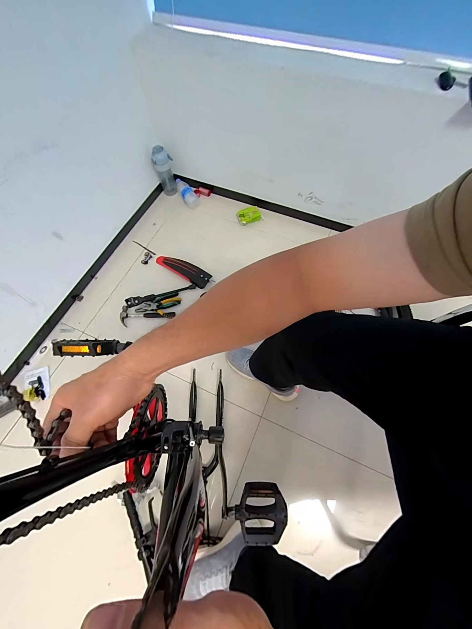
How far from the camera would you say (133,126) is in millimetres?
1029

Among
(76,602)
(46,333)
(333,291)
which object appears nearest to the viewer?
(333,291)

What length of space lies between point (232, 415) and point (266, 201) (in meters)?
1.014

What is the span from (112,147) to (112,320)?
729 mm

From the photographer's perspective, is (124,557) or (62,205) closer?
(124,557)

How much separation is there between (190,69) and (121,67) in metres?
0.243

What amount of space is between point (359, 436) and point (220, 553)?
0.548 meters

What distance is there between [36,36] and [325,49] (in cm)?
88.8

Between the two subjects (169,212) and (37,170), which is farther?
(169,212)

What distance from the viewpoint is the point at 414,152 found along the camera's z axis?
810mm

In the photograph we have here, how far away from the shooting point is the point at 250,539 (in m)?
0.435

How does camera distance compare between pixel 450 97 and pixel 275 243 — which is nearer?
pixel 450 97

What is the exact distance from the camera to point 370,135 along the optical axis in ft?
2.617

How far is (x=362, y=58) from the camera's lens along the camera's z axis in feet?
2.291

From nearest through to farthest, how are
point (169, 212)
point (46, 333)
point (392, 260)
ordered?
point (392, 260) → point (46, 333) → point (169, 212)

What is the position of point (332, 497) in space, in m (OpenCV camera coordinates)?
(0.306, 0.579, 0.769)

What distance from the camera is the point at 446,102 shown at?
0.693m

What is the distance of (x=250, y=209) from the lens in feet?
4.050

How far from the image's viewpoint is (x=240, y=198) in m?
1.272

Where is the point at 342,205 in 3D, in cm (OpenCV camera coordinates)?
(47.5, -49.1, 109.1)

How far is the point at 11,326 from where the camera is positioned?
858 millimetres

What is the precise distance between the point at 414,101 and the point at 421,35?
0.168 meters

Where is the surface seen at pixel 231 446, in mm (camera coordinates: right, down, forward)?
(-15, 449, 832)
